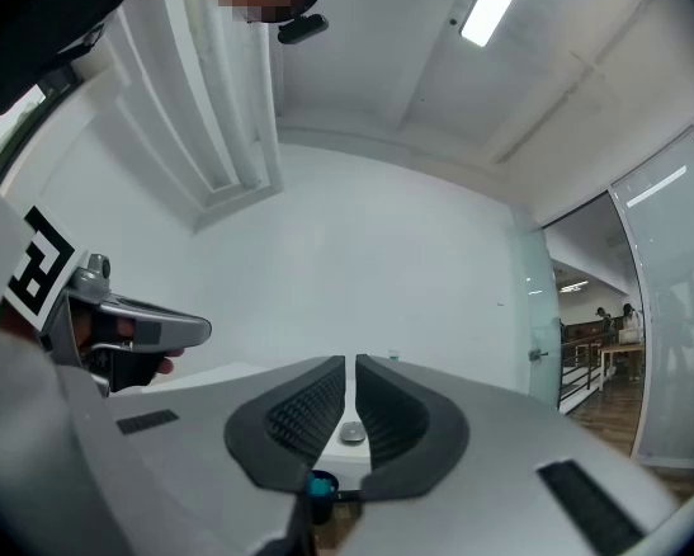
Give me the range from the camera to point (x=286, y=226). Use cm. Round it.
114 cm
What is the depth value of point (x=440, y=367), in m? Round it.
1.11 m
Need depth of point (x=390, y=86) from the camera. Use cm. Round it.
129 cm
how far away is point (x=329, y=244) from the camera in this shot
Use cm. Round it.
116 cm
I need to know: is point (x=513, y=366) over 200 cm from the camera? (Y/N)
N
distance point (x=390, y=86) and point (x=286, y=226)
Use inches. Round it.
66 in
